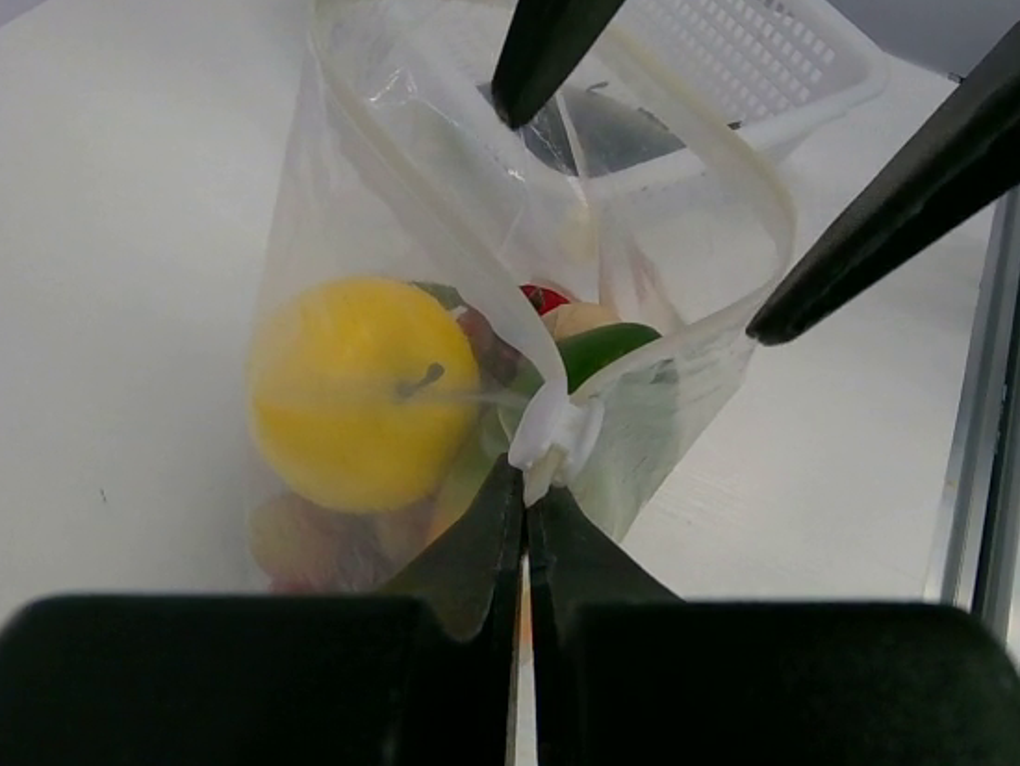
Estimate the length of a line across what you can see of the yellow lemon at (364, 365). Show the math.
Actual size ≈ 7.8 cm
Edges: (364, 277), (364, 512)
Size in the image = 512 - 277 = 235 px
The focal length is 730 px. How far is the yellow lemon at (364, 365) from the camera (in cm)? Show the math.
Depth = focal length × actual size / size in the image = 730 × 7.8 / 235 = 24.2 cm
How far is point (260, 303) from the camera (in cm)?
41.7
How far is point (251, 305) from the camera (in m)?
0.418
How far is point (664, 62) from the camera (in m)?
0.569
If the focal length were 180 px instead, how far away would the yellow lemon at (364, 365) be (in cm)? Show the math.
Depth = focal length × actual size / size in the image = 180 × 7.8 / 235 = 6.0 cm
